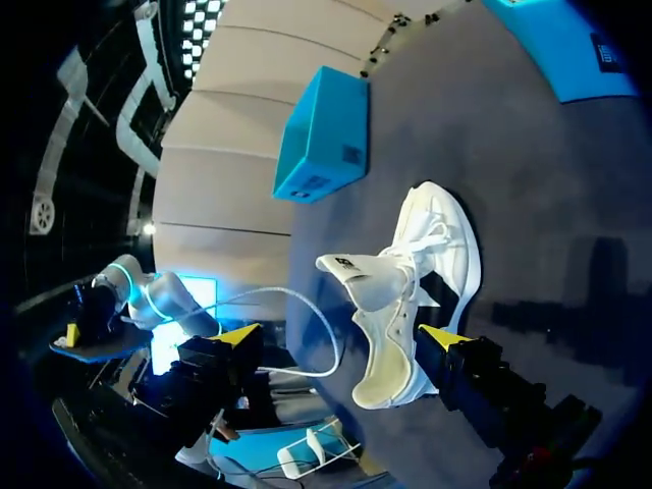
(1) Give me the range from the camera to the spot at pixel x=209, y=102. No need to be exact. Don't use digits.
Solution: five feet
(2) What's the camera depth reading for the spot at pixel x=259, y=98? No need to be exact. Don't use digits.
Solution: six feet
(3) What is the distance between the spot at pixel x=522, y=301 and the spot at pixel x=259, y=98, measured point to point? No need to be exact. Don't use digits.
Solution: eight feet
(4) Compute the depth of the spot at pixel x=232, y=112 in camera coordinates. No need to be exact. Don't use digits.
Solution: five feet
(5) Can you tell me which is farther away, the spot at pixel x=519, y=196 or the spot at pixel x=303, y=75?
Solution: the spot at pixel x=303, y=75
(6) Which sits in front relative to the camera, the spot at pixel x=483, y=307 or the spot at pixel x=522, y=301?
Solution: the spot at pixel x=522, y=301
